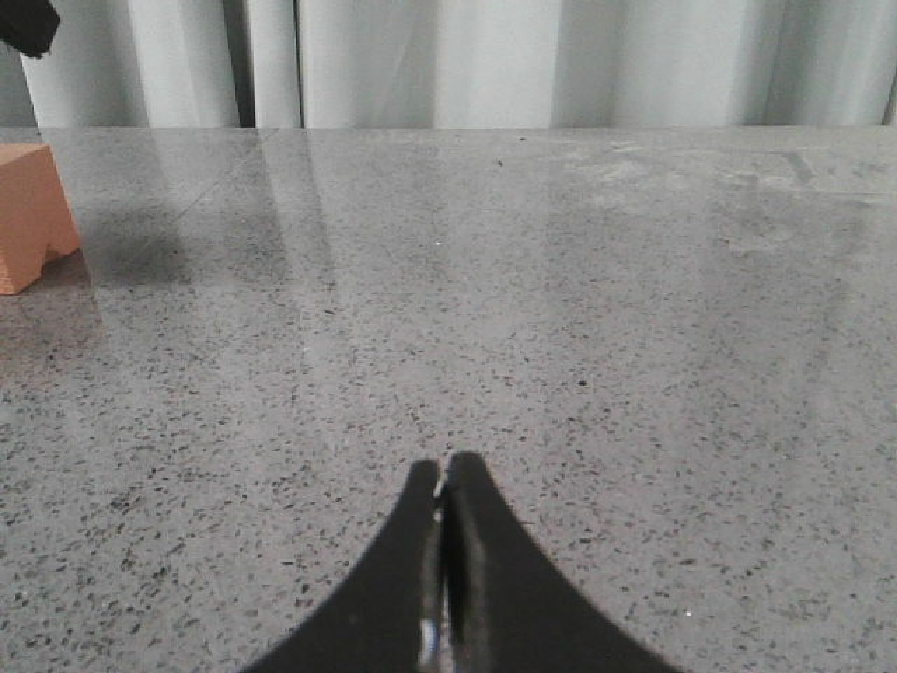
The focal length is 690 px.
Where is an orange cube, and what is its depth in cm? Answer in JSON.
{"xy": [38, 234], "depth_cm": 36.5}
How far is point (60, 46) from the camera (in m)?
0.632
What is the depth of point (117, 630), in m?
0.179
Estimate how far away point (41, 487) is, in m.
0.225
